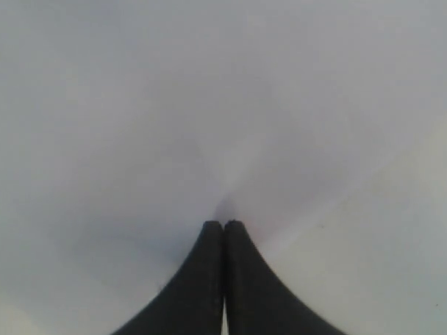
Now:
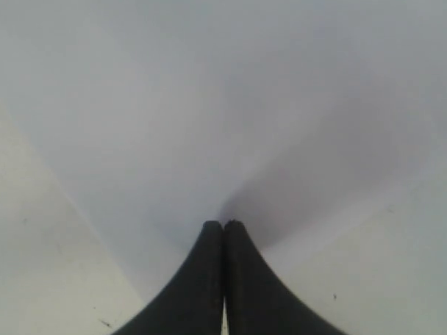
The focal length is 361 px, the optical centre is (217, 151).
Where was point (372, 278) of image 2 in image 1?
[309, 296]
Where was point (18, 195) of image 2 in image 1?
out of view
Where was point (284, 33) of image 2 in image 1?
[197, 57]
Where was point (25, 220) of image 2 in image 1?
out of view
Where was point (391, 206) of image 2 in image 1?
[321, 222]
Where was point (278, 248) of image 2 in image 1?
hidden
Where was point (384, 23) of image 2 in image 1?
[298, 41]
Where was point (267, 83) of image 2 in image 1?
[185, 109]
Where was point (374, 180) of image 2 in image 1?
[302, 197]
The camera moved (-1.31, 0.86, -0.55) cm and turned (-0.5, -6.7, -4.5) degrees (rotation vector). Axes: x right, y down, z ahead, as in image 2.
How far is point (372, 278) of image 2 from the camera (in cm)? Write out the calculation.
Same point in image 1: (309, 296)
Lens distortion: small
Without the rotation = (309, 296) rotated by (0.5, 6.7, 4.5) degrees = (343, 306)
Disparity in x = 343 − 372 = -29 px
Pixels from centre = 343 − 217 = 126 px
Depth = (focal length × move right − pixels from centre × move ahead) / disparity = (361 × (-1.31) − 126 × (-0.55)) / (-29) = (-472.91 − (-69.3)) / (-29) = -403.61 / (-29) = 13.9 cm
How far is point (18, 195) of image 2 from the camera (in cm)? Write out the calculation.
Same point in image 1: out of view, so can't triangulate
Depth by eye ≈ 11.3 cm
